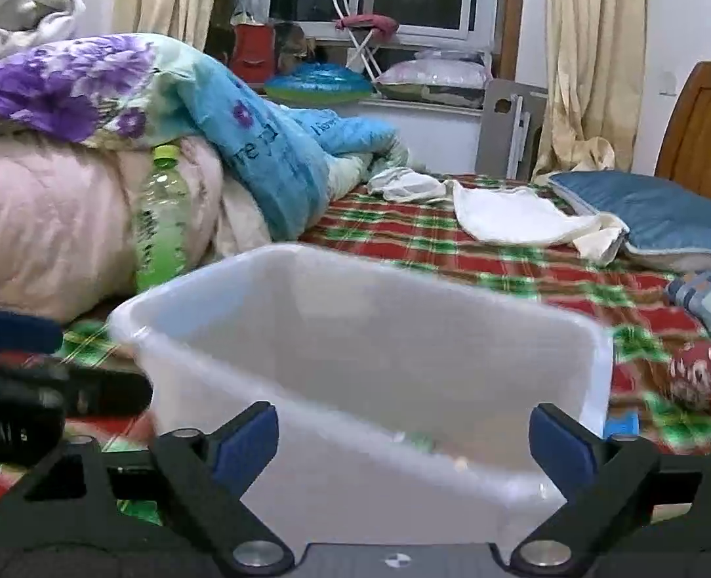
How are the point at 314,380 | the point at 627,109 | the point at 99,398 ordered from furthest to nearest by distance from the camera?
the point at 627,109
the point at 314,380
the point at 99,398

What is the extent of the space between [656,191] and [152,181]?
106.2cm

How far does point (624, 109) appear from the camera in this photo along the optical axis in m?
1.752

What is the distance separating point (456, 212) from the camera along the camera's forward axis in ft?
3.395

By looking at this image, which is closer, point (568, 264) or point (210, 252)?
point (210, 252)

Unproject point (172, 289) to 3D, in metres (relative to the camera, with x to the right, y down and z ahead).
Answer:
(-0.119, 0.000, 0.303)

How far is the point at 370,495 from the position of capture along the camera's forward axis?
0.660 ft

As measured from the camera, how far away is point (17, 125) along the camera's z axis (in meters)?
0.444

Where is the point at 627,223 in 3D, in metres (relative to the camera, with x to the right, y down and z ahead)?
(0.550, -0.136, 0.882)

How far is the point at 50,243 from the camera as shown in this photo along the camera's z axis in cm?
46.4

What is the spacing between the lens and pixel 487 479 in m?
0.162

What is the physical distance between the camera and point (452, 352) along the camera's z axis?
1.110 feet

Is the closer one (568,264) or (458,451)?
(458,451)

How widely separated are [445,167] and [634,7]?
1.150 metres

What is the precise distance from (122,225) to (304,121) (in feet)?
2.542

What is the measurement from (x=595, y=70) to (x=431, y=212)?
4.104 ft

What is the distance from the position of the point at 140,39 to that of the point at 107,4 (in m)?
1.954

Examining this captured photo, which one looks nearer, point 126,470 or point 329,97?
point 126,470

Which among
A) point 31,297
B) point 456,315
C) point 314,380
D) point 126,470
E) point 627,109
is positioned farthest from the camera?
point 627,109

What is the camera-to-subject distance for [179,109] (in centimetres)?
55.4

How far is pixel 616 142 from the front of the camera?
1802mm

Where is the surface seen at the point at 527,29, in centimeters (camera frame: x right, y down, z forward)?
(71.2, -112.2, 179.4)

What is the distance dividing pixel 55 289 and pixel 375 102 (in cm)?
182.8
